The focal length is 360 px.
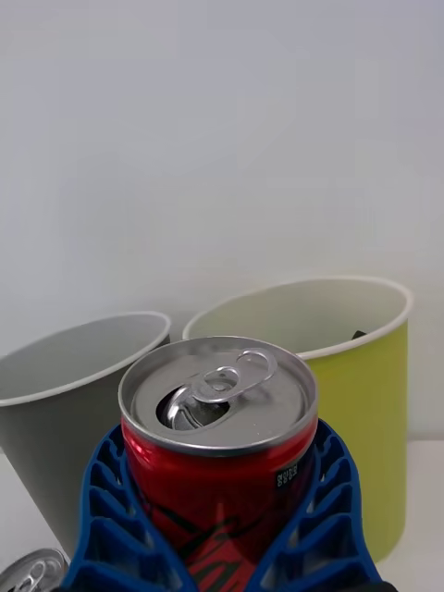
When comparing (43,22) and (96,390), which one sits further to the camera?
(43,22)

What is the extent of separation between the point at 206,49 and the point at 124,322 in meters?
0.30

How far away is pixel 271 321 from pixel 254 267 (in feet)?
0.23

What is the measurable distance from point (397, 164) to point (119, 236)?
1.041 ft

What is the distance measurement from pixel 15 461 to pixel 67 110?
36.7 centimetres

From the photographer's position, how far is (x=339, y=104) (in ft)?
1.15

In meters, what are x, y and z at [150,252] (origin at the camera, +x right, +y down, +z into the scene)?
(-0.086, -0.054, 0.445)

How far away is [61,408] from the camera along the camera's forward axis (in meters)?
0.29

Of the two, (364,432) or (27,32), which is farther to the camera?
(27,32)

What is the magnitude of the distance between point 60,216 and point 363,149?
1.179 feet

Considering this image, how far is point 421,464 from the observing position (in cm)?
40.8

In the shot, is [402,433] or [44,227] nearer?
[402,433]

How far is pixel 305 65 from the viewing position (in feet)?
1.14

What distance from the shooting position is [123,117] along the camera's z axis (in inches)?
15.65

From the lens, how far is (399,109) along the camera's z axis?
342mm

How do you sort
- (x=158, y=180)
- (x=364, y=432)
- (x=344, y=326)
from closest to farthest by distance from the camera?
(x=364, y=432) → (x=344, y=326) → (x=158, y=180)

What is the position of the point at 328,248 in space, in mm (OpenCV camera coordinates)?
(120, -54, 401)

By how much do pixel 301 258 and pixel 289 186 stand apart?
8.0 cm

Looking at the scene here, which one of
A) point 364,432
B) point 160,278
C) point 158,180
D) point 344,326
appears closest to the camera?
point 364,432

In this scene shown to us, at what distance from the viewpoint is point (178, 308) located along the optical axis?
46.5 centimetres

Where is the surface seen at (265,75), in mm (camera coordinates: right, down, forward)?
(44, -219, 356)

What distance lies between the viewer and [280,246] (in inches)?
16.19

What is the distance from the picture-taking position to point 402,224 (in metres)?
0.38
